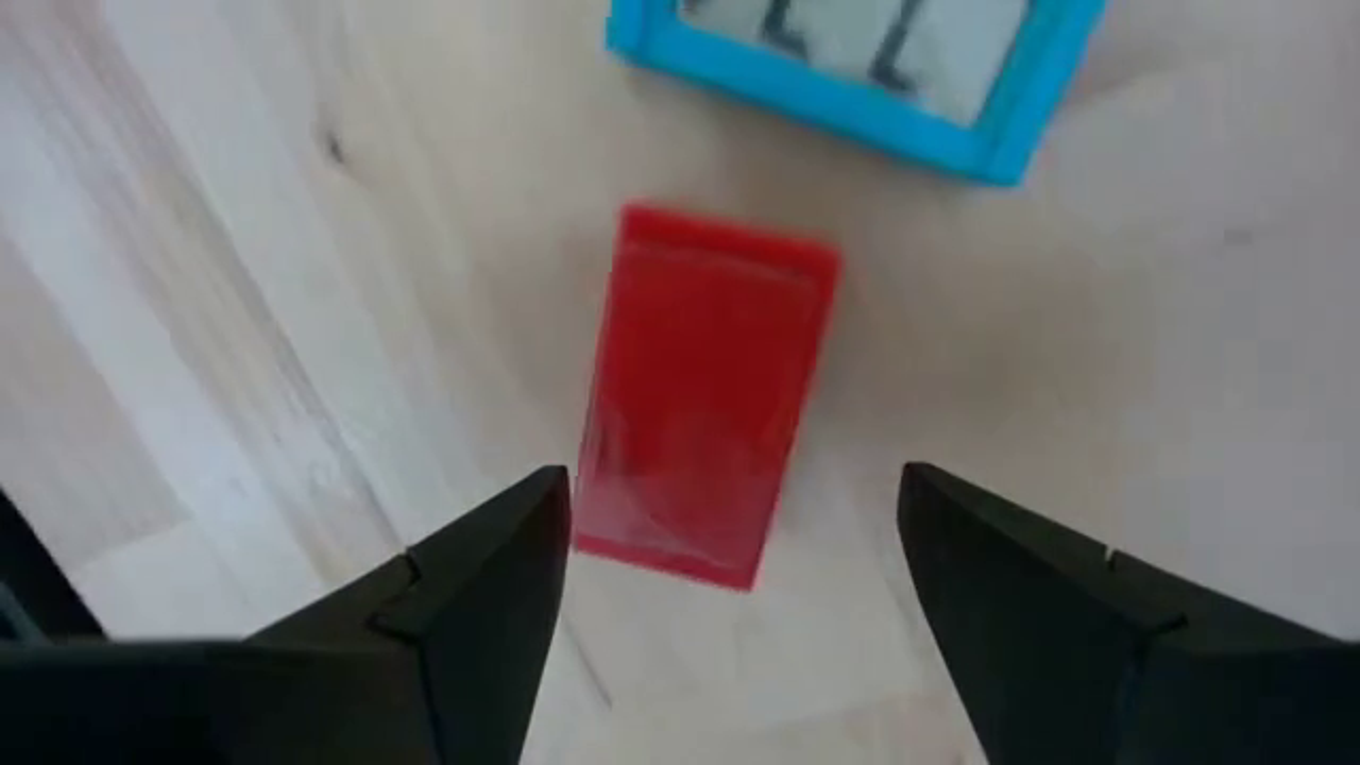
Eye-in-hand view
**Question:** Is the width of the red plug block above 7 cm?
[A] No
[B] Yes
**Answer:** A

**Question:** Whats the length of the red plug block
[A] 3.3 cm
[B] 1.0 cm
[C] 1.8 cm
[D] 5.9 cm
**Answer:** D

**Question:** What is the distance between the camera and the red plug block?
[A] 20.1 cm
[B] 2.8 cm
[C] 10.5 cm
[D] 5.4 cm
**Answer:** C

